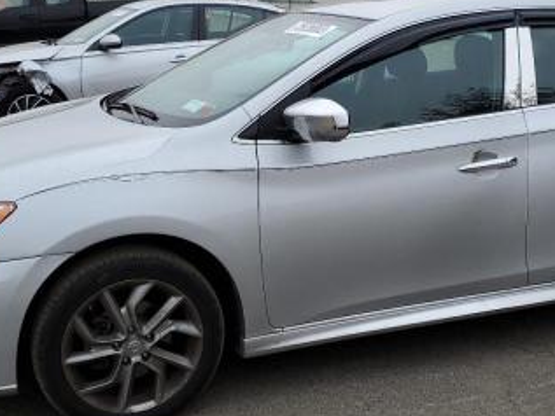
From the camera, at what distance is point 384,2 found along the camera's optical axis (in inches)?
167

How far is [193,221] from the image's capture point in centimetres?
339

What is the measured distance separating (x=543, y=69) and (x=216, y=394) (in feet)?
6.48

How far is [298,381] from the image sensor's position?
3893 millimetres

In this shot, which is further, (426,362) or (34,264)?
(426,362)

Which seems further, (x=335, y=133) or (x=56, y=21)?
(x=56, y=21)

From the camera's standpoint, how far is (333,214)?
3.57m

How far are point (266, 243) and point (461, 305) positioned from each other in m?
0.93

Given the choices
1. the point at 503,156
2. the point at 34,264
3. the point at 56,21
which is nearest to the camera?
the point at 34,264

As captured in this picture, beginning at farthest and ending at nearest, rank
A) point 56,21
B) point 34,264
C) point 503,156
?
point 56,21
point 503,156
point 34,264

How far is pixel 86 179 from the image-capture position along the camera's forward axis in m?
3.36

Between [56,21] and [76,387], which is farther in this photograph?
[56,21]

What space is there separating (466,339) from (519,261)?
0.52 metres

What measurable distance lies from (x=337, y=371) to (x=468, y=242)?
0.79 meters

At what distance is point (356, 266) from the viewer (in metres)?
3.65

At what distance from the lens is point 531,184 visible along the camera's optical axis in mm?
3870

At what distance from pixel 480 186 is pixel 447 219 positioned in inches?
8.0

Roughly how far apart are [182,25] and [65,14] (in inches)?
216

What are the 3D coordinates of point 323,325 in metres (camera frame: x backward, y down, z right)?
(-3.69, 0.47, 0.18)

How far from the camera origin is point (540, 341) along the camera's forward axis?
4210mm

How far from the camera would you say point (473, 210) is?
3.78 m

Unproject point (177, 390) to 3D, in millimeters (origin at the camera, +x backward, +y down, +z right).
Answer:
(-3516, 679, -368)

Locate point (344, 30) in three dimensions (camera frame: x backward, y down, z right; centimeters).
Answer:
(-392, -75, 28)
